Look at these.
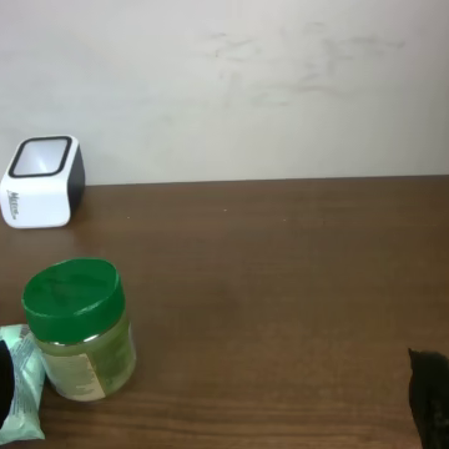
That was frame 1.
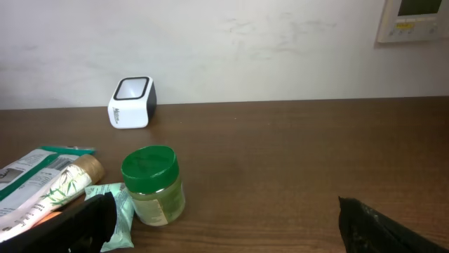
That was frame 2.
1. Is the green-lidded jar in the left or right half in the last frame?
Left.
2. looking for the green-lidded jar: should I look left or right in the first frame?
Left.
